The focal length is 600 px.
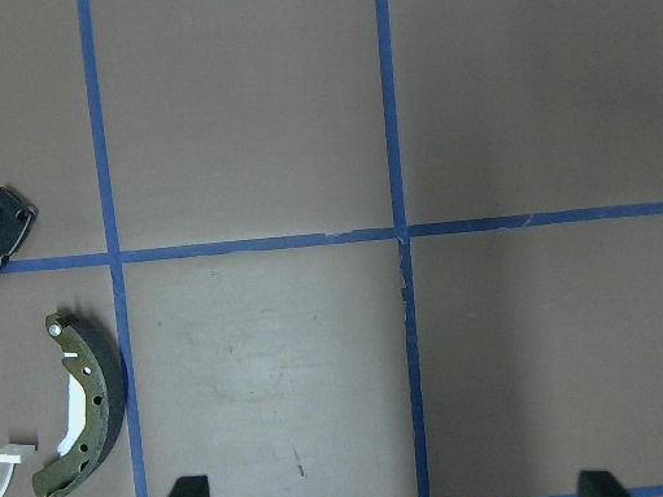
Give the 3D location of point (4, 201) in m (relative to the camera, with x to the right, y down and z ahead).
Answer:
(-0.266, -0.038, 0.497)

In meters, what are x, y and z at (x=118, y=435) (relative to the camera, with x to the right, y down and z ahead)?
(-0.181, 0.159, 0.510)

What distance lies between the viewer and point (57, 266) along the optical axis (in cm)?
50.5

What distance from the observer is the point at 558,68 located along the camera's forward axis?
19.02 inches

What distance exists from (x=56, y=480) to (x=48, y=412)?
5.7 cm

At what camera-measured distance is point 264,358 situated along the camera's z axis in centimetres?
50.3

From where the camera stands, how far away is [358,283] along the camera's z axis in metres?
0.497

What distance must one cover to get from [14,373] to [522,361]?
0.427 m

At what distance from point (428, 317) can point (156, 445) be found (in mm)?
255

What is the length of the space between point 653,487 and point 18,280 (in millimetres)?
561

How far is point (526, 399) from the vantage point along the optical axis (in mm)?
496

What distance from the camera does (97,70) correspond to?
49.7 cm

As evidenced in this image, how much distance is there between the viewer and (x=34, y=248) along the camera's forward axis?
50.6cm

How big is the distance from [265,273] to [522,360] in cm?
22.5

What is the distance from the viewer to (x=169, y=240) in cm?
50.1

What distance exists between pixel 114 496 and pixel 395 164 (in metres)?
0.369

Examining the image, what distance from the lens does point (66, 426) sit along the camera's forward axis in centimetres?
51.0

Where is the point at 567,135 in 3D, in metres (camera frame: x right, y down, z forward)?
(0.190, -0.091, 0.485)
